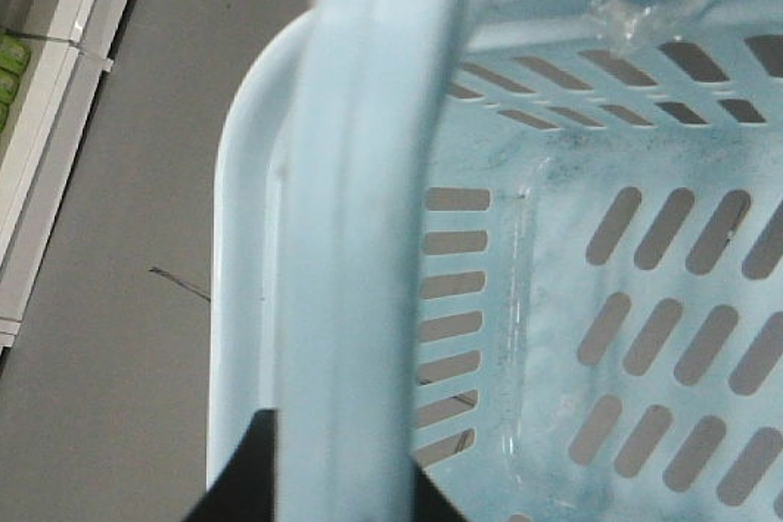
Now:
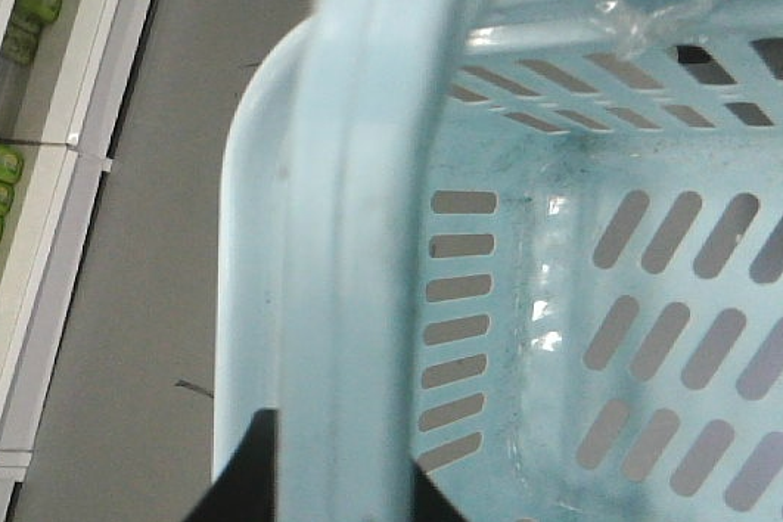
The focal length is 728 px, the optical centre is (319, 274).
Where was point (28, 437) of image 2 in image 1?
[18, 308]
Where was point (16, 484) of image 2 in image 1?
[5, 348]
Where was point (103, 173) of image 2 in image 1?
[104, 72]
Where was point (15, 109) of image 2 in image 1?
[27, 3]
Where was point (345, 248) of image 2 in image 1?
moved
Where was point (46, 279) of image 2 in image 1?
[42, 165]
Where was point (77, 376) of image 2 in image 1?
[65, 258]
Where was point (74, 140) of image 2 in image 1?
[77, 37]
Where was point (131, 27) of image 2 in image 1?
out of view
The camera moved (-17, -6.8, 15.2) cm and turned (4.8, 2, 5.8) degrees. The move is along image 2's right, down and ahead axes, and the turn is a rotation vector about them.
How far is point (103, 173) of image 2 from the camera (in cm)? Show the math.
Same point in image 1: (104, 72)
Lens distortion: small
With the camera's turn undone = (104, 72) rotated by (-4.8, -2, -5.8) degrees = (64, 158)
Disparity in x = 64 - 103 = -39 px
Pixels from centre = 64 - 319 = -255 px
Depth = (focal length · move right - pixels from centre · move ahead) / disparity = (728 · (-17) - (-255) · 15.2) / (-39) = (-12376 - (-3876)) / (-39) = -8500 / (-39) = 217.9 cm
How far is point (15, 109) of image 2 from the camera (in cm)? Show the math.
Same point in image 1: (27, 3)
Lens distortion: small
With the camera's turn undone = (27, 3) rotated by (-4.8, -2, -5.8) degrees = (-18, 98)
Disparity in x = -18 - 15 = -33 px
Pixels from centre = -18 - 319 = -337 px
Depth = (focal length · move right - pixels from centre · move ahead) / disparity = (728 · (-17) - (-337) · 15.2) / (-33) = (-12376 - (-5122.4)) / (-33) = -7253.6 / (-33) = 219.8 cm
